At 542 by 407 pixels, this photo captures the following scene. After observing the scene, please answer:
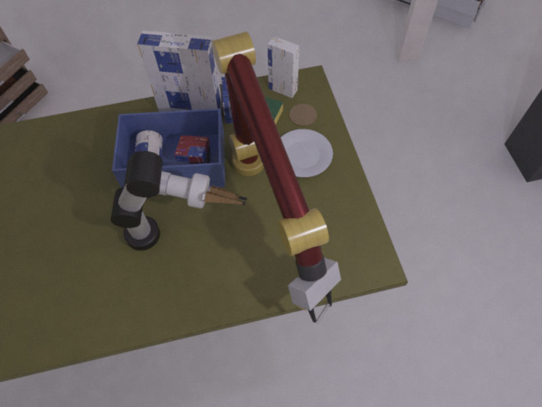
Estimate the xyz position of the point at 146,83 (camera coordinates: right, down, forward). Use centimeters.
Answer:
(-70.9, -67.8, 272.5)

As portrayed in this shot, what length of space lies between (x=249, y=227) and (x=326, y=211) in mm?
228

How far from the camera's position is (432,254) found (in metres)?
2.187

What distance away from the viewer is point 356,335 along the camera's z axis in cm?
201.4

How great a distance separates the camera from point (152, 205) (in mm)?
1407

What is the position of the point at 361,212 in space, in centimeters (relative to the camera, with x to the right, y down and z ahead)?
(26.1, 2.6, 138.5)

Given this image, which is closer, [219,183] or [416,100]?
[219,183]

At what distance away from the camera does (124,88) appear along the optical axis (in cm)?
271.0

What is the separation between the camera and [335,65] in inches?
109.21

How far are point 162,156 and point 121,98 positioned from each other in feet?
4.462

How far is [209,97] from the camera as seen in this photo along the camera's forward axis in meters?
1.461

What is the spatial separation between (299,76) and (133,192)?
81.5 cm

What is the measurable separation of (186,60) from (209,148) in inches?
10.39

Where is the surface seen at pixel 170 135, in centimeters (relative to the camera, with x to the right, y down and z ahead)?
(-31.7, -21.5, 151.5)

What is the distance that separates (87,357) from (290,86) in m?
0.991

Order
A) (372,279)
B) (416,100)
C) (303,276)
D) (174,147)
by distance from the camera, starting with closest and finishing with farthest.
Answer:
(303,276)
(372,279)
(174,147)
(416,100)

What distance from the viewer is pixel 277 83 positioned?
1.579 m

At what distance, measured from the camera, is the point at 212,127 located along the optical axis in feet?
4.907

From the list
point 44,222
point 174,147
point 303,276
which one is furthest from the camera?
point 174,147

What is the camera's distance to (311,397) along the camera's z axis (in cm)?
189.7

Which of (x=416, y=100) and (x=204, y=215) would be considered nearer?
(x=204, y=215)

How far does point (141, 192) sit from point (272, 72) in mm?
683
